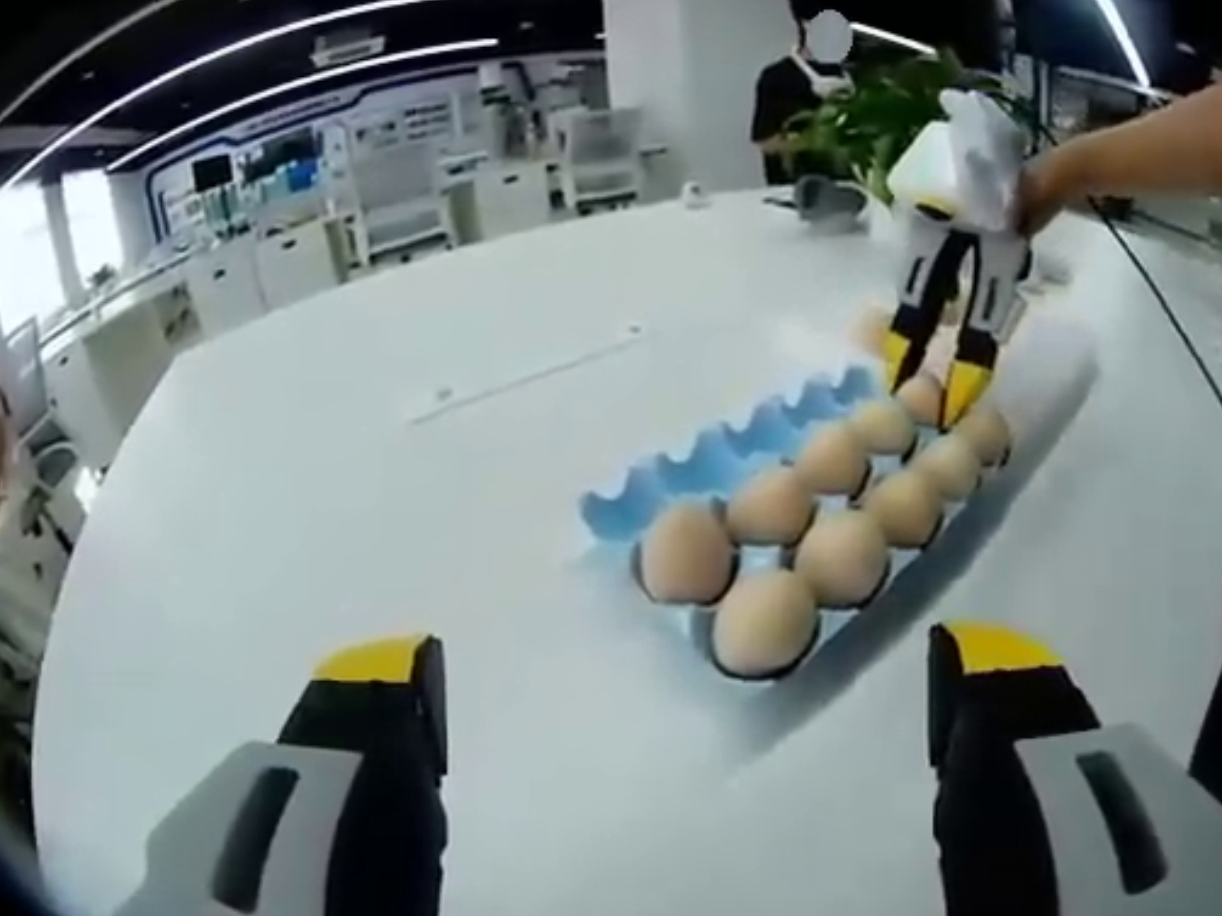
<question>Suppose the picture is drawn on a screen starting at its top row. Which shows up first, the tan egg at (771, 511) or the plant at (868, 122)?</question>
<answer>the plant</answer>
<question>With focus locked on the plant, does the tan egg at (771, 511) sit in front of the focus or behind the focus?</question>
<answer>in front of the focus</answer>
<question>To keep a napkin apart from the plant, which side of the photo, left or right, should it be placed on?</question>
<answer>left</answer>
